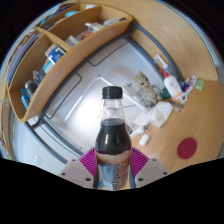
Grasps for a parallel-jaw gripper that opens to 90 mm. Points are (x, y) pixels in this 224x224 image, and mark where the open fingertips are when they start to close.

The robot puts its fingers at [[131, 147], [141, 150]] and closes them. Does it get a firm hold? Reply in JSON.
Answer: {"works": false, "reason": "misses"}

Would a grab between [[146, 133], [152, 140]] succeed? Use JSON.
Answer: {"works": false, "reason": "slips"}

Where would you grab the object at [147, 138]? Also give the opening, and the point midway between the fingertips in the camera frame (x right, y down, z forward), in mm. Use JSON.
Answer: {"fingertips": [[141, 148], [148, 133]], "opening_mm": 90, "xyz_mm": [168, 151, 410]}

